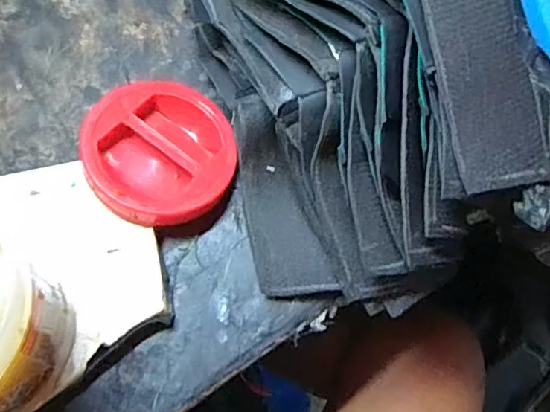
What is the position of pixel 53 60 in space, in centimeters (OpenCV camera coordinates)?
(-20.5, -13.6, 49.9)

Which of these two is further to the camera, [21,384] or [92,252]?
[92,252]

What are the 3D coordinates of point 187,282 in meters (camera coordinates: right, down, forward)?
(-0.068, 0.058, 0.440)

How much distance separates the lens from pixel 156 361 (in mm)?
420

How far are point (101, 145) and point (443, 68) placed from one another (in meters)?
0.259

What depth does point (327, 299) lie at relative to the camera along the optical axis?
1.449 ft

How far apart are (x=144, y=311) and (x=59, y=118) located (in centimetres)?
19.4

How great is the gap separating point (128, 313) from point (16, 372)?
0.106 m

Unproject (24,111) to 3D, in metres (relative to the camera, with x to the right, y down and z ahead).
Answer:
(-0.222, -0.085, 0.483)

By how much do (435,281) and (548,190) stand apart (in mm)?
725

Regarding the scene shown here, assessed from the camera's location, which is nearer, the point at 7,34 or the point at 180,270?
the point at 180,270

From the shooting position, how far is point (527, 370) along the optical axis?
77.6cm

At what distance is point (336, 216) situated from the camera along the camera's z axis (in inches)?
16.11

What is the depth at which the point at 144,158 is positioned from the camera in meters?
0.452

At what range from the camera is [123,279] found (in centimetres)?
41.9

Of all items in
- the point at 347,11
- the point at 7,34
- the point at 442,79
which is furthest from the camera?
the point at 7,34

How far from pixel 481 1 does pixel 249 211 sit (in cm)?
22.9

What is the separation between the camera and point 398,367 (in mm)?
577

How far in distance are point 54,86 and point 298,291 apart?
285 millimetres

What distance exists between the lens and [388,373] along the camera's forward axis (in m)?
0.578

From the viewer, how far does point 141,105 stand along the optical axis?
0.448 metres

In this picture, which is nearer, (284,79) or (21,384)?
(21,384)

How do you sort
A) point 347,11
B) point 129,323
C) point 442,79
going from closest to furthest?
point 442,79 → point 347,11 → point 129,323
